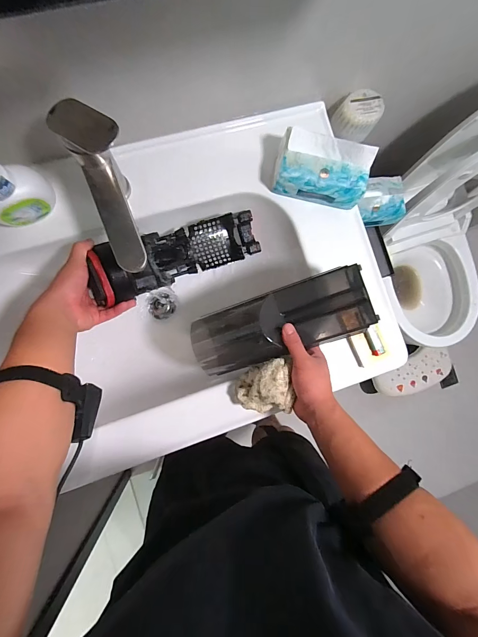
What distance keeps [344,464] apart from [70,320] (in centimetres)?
40.0

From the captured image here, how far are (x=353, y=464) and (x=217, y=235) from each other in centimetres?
43.7

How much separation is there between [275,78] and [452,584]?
0.73m

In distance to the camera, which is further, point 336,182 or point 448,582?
point 336,182

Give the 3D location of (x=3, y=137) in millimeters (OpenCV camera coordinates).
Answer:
(-385, -296, 493)

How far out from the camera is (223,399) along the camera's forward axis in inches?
20.00

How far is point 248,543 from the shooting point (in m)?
0.28

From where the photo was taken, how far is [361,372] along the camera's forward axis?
54.7 centimetres

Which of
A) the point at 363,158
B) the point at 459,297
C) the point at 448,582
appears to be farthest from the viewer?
the point at 459,297

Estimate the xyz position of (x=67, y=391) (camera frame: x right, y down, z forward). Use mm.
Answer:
(-194, 83, 340)

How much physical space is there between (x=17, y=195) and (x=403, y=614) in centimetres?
61.3

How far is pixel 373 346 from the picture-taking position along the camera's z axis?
0.52 meters

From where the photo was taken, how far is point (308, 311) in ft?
1.53

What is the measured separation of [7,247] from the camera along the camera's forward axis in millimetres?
508

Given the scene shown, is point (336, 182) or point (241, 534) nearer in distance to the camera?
point (241, 534)

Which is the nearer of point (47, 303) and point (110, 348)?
point (47, 303)

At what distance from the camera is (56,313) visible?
0.40 metres

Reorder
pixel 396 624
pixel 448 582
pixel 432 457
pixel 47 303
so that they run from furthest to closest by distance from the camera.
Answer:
pixel 432 457 > pixel 47 303 > pixel 448 582 > pixel 396 624

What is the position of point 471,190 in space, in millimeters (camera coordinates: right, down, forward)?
(844, -465, 1094)

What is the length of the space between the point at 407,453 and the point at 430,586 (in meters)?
1.43

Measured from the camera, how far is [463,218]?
107.9 cm

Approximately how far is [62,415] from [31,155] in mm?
390

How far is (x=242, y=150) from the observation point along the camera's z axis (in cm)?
53.4
